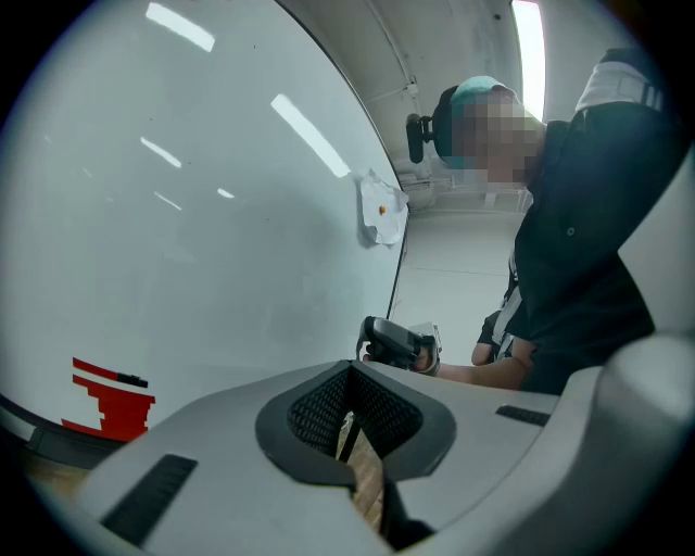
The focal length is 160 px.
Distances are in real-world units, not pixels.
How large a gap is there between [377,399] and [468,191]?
2.47 metres

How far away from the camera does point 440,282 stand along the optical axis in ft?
5.95

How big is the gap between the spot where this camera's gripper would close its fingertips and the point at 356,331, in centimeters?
32.6

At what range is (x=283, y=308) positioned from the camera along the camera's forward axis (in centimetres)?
25.3

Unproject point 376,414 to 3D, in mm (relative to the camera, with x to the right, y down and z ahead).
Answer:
(16, 76, 76)

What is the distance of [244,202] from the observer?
18.9 cm

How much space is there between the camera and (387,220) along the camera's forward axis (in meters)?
0.50

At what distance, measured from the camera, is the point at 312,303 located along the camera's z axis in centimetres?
29.9

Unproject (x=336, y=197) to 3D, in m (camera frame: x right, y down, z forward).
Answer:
(-0.023, -0.172, 0.325)

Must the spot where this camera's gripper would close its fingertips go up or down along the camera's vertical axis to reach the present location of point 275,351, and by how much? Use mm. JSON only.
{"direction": "down", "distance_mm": 66}

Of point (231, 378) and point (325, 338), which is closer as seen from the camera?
point (231, 378)

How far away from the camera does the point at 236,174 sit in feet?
0.56

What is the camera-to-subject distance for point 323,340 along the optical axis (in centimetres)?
32.7

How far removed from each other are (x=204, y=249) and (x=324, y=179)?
0.805ft

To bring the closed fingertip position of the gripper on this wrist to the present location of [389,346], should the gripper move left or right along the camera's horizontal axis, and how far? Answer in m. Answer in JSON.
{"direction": "right", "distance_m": 0.051}

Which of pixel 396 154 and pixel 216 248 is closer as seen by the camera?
pixel 216 248

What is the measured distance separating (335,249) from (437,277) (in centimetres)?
189.4

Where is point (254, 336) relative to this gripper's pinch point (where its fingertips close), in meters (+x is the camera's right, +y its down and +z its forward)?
(-0.143, 0.031, 0.105)

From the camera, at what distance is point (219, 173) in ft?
0.51

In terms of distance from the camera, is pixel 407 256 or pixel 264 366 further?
pixel 407 256

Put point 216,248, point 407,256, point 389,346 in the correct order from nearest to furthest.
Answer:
point 216,248
point 389,346
point 407,256

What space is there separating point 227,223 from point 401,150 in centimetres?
195.9

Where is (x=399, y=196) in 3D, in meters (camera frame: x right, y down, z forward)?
(0.184, -0.291, 0.528)

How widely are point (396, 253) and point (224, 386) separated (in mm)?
610

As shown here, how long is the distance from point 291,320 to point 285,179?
0.767 ft

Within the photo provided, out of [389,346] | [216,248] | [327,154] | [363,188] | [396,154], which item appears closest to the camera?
[216,248]

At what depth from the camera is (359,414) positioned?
86 millimetres
